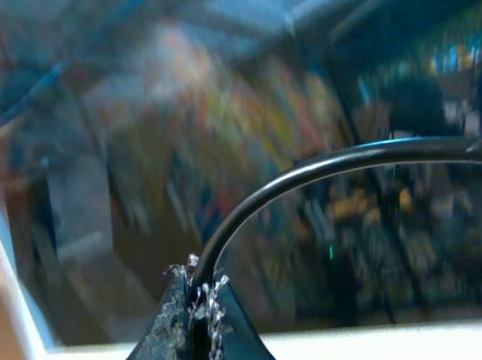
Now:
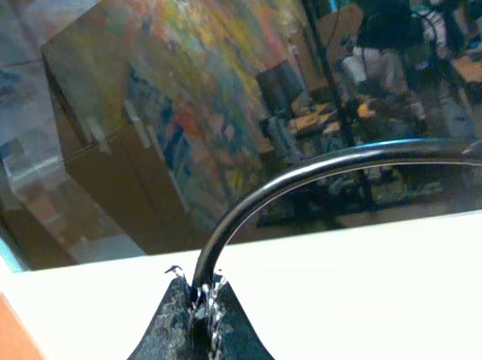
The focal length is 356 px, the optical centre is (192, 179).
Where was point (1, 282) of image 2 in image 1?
[34, 358]
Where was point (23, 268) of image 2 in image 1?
[56, 345]
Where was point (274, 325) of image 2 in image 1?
out of view
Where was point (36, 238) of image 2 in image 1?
[74, 315]
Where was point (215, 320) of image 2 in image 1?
on the gripper
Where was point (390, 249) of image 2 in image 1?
[451, 356]
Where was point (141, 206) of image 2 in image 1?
hidden
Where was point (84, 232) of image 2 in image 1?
[122, 313]
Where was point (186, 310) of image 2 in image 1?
on the gripper
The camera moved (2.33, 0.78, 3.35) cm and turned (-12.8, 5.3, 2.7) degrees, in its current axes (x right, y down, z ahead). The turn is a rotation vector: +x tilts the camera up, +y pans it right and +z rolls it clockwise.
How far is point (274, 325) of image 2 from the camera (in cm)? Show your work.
In image 1: out of view, so can't triangulate
Depth: about 57.4 cm
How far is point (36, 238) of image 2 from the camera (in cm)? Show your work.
In image 1: (74, 315)
Lens distortion: small
With the camera's turn undone = (74, 315) rotated by (12.8, -5.3, -2.7) degrees = (49, 239)
Shift in x = 49 - 36 = 13 px
Pixels from centre = 49 - 192 = -143 px
Depth = (focal length * move right - pixels from centre * move ahead) / shift = (356 * 2.33 - (-143) * 3.35) / 13 = (829.48 - (-479.05)) / 13 = 1308.53 / 13 = 100.7 cm
